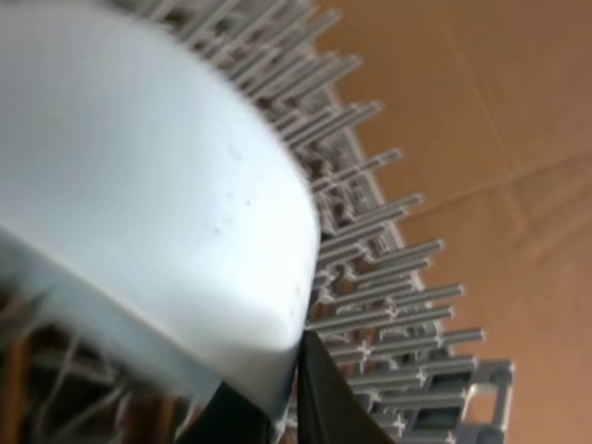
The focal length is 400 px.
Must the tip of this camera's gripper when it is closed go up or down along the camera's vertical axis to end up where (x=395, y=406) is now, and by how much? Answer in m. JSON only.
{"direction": "down", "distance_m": 0.144}

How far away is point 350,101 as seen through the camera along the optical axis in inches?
21.57

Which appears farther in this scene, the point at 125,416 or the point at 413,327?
the point at 413,327

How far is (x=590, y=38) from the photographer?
41.7 centimetres

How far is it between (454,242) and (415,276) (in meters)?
0.07

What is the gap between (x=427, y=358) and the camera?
450 millimetres

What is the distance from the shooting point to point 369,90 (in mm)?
533

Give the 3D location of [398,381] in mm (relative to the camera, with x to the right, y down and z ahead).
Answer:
(103, 160, 407)

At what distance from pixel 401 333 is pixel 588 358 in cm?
24.8

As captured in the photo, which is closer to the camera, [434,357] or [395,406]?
[395,406]

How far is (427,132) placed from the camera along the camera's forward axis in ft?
1.69

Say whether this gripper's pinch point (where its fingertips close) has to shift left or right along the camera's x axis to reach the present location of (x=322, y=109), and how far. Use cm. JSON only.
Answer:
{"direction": "right", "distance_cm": 3.5}

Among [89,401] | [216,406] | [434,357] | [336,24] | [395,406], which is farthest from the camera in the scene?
[336,24]

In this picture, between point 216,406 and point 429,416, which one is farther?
point 429,416

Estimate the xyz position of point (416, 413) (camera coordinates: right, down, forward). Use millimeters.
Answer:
(120, 191, 405)

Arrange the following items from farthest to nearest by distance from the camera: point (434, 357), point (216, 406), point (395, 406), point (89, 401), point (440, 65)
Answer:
point (440, 65) > point (434, 357) > point (395, 406) > point (89, 401) > point (216, 406)

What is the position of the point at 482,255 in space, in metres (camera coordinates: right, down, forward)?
(0.239, 0.043, 0.524)

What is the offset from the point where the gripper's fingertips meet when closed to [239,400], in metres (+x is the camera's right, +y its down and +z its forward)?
(-0.004, -0.005, -0.029)

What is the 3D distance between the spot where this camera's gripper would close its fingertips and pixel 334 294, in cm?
29.3

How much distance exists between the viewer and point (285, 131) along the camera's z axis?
414mm

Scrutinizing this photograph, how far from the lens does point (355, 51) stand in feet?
1.73

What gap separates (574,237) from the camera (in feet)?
1.54

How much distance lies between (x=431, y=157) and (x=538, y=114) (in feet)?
0.40

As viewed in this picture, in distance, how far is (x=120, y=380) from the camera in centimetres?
20.8

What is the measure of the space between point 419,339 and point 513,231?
18.2 cm

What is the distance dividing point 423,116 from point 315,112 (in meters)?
0.15

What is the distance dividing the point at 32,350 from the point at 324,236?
28.2 cm
